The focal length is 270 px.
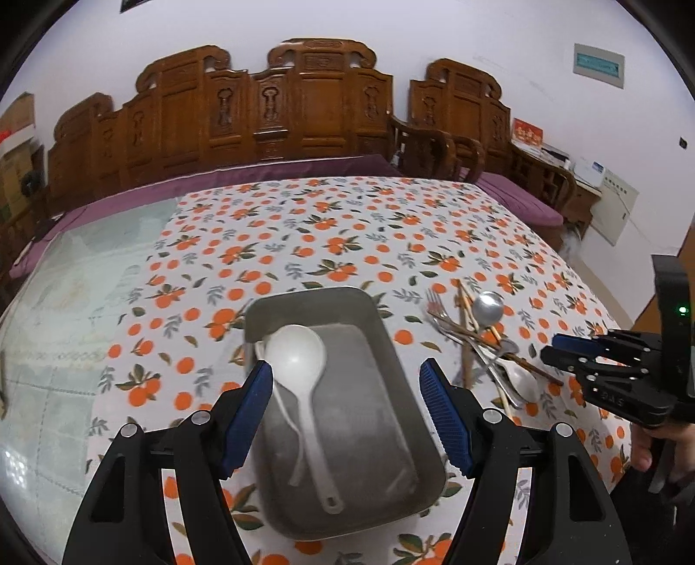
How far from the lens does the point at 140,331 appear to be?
0.861 ft

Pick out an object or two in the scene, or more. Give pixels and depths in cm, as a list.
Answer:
- white ladle (300, 370): 23.3 cm
- grey tray (369, 304): 25.8 cm

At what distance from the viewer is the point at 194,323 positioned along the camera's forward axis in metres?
0.282

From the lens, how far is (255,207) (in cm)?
50.1

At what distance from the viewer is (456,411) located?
0.083 metres

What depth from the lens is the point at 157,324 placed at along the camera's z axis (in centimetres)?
27.4

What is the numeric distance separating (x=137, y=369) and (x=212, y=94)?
4.206ft

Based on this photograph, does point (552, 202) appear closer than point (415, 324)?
No

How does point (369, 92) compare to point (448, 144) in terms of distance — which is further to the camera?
point (369, 92)

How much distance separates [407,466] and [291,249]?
1.071 feet

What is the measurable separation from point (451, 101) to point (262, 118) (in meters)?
1.004

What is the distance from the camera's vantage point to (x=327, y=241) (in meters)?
0.419

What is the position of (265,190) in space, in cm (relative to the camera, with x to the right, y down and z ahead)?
(-19.0, -24.4, 56.6)

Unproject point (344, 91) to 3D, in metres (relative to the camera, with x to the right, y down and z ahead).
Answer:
(-0.012, -0.983, 1.008)

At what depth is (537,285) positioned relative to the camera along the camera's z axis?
383mm

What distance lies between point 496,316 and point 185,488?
340 millimetres

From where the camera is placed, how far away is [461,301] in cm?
33.4

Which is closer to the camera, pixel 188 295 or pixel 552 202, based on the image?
pixel 188 295
